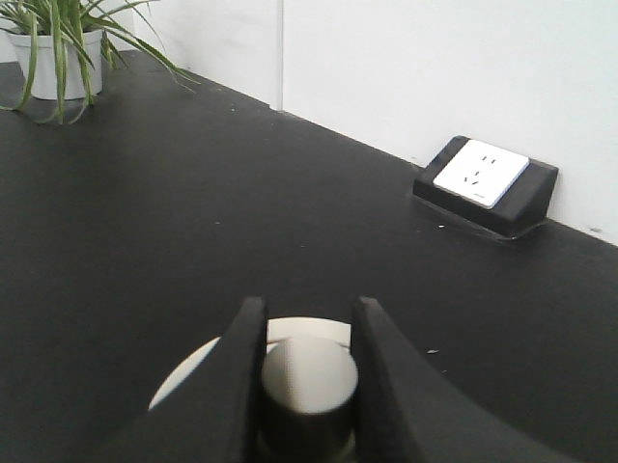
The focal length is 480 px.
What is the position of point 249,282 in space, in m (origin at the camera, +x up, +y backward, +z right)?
(-0.065, -0.472, -0.059)

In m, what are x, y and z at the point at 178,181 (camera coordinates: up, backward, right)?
(0.050, -0.667, -0.183)

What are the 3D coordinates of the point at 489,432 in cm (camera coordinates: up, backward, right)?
(-3.0, -6.7, 2.5)

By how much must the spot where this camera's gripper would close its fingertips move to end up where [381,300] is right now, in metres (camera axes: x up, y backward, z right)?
(-0.049, -0.333, 0.069)

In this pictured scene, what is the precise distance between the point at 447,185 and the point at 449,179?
0.010 meters

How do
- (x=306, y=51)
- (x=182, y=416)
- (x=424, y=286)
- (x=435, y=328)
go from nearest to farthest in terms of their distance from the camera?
(x=182, y=416) → (x=435, y=328) → (x=424, y=286) → (x=306, y=51)

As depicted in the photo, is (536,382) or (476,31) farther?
(476,31)

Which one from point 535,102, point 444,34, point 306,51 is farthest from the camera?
point 306,51

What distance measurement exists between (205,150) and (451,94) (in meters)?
0.385

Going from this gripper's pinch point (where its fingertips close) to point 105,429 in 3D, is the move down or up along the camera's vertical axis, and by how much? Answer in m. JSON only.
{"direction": "down", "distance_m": 0.114}

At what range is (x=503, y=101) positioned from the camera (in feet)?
1.991

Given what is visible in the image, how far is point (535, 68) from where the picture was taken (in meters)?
0.565

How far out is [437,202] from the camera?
0.620 m

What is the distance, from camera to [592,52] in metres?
0.513

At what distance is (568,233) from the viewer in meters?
0.569

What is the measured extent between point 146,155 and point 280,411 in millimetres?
708

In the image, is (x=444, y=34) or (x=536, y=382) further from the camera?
(x=444, y=34)

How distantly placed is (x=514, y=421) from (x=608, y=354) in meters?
0.124

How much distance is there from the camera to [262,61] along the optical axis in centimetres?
98.6

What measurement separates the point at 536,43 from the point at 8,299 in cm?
61.5

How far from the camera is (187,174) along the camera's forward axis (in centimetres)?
69.0

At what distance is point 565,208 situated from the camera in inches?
23.08

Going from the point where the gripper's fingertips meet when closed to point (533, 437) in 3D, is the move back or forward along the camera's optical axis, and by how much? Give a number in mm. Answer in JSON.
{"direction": "forward", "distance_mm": 209}

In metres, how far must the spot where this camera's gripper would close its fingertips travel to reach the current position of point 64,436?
0.280

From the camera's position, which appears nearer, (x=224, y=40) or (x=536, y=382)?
(x=536, y=382)

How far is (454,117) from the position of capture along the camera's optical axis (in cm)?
67.1

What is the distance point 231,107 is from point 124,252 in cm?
53.7
